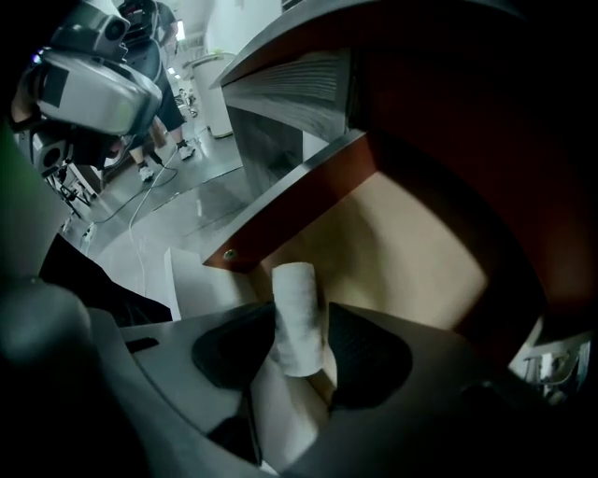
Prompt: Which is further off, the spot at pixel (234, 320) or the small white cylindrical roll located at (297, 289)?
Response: small white cylindrical roll located at (297, 289)

